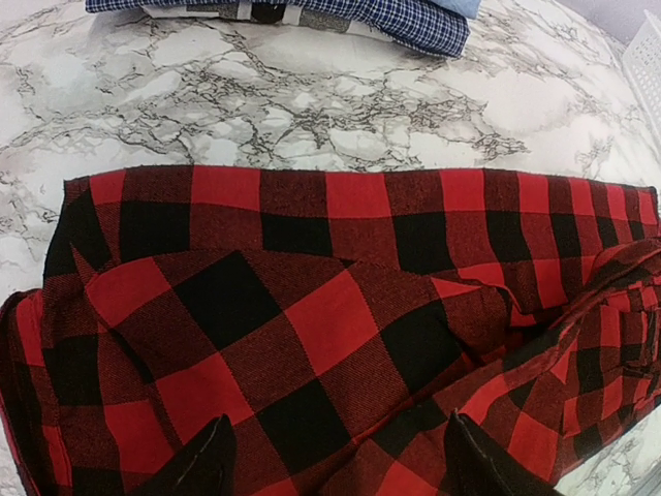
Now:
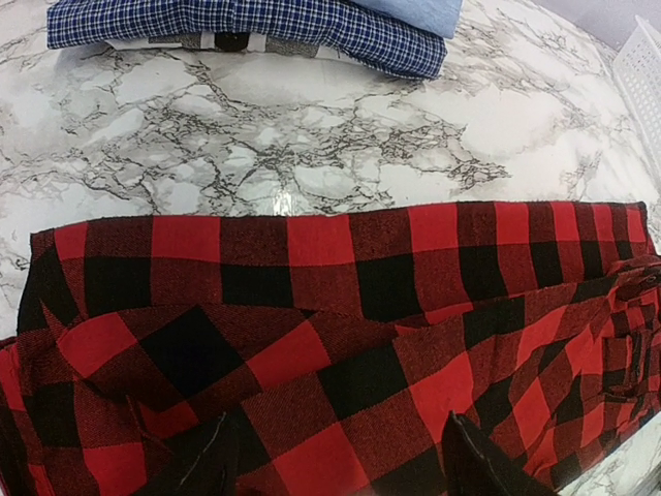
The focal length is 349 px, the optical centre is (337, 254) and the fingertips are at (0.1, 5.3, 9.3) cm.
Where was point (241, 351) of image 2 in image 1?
[279, 300]
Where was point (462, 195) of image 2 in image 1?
[486, 165]
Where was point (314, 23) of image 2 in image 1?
out of view
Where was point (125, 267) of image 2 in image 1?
[163, 212]
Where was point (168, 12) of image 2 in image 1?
out of view
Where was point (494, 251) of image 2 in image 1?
[517, 218]
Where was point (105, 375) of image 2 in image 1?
[135, 324]
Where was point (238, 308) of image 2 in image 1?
[278, 254]
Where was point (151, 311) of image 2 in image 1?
[188, 255]
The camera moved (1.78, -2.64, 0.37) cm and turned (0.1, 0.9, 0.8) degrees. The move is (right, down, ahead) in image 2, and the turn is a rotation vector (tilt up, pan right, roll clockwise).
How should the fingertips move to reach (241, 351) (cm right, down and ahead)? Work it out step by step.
In image 1: (279, 300)
Lens distortion: too large to triangulate
Depth by eye ≈ 16.9 cm
Right of the camera ≈ -4.9 cm
Down from the camera ≈ 4.9 cm
From the fingertips = (right, down, depth) − fingertips = (-4.9, 4.9, 16.9) − (0.1, 5.3, 9.3) = (-5.0, -0.4, 7.6) cm
Would the fingertips close on that exact spot? no
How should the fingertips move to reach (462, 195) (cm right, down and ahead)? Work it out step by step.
In image 1: (486, 165)
Lens distortion: too large to triangulate
Depth by eye ≈ 24.9 cm
Right of the camera ≈ 9.4 cm
Down from the camera ≈ -4.4 cm
From the fingertips = (right, down, depth) − fingertips = (9.4, -4.4, 24.9) − (0.1, 5.3, 9.3) = (9.3, -9.7, 15.6) cm
Would the fingertips close on that exact spot? no
